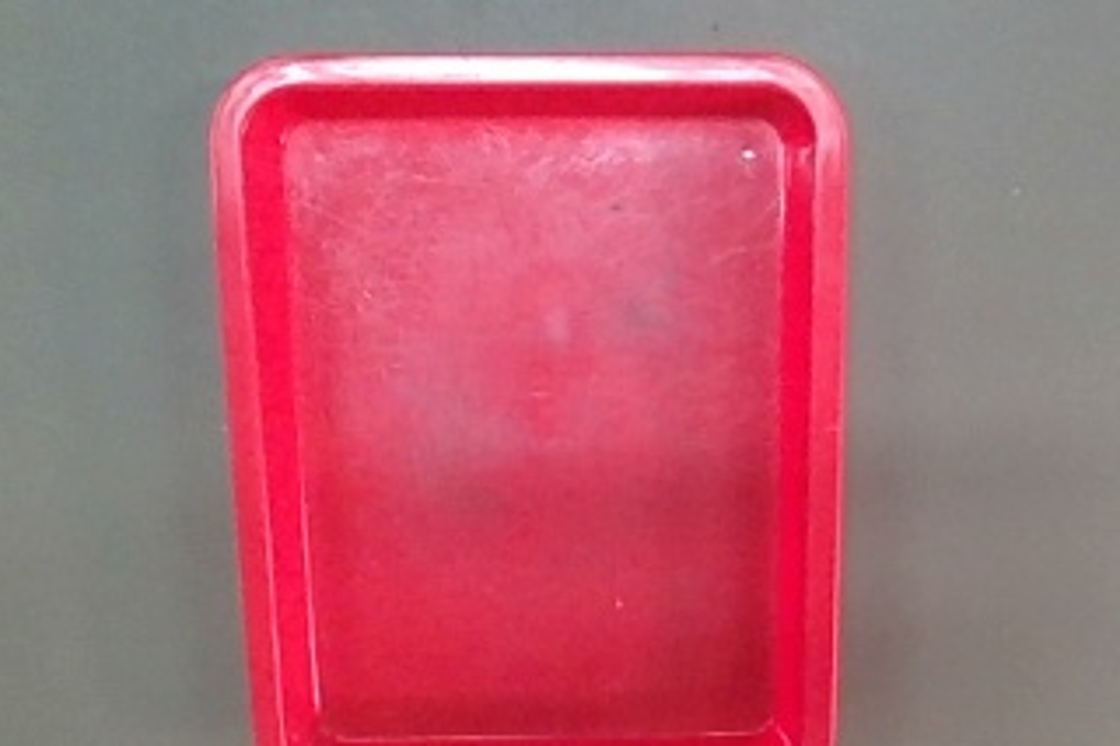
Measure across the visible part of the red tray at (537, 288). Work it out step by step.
Real size ≈ 26.3 cm
Opposite edges: (232, 432), (838, 432)
Size in pixels = 838 − 232 = 606 px
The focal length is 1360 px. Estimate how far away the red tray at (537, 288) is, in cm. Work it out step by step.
Depth = focal length × real size ÷ size in pixels = 1360 × 26.3 ÷ 606 = 59.0 cm
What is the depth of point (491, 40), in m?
0.575
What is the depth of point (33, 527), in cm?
61.8
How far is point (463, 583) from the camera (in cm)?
62.8
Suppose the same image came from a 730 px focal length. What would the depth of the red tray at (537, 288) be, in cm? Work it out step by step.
Depth = focal length × real size ÷ size in pixels = 730 × 26.3 ÷ 606 = 31.7 cm
